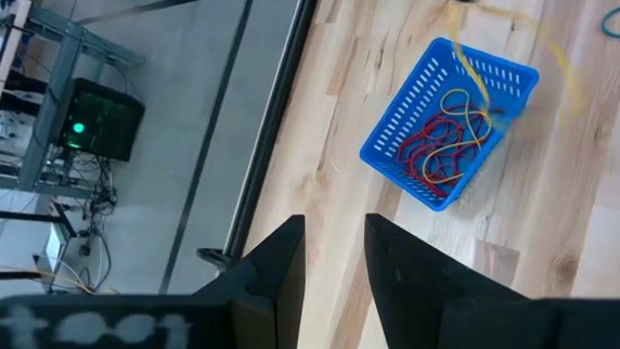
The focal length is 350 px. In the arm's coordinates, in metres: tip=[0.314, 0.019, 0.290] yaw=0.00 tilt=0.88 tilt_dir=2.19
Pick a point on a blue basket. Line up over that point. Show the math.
Blue basket: pixel (437, 77)
Where the gripper would land: (494, 268)
Gap right in the picture ≈ -0.021 m
Gap up in the picture ≈ 0.210 m
Picture right, in the arm's axes = (cos(yaw), sin(yaw)) = (cos(0.00), sin(0.00)) = (1.000, 0.000)
Picture up, in the arm's axes = (-sin(yaw), cos(yaw)) = (0.000, 1.000)
Move = gap right * picture right + gap up * picture up = -0.021 * (1.000, 0.000) + 0.210 * (0.000, 1.000) = (-0.021, 0.210) m
New position = tip + move = (0.314, 0.019) + (-0.021, 0.210) = (0.293, 0.229) m
Length of the move = sqrt((-0.021)^2 + 0.210^2) = 0.211 m
Lined up before the move (within 0.02 m)? 0.211 >= 0.02, so no
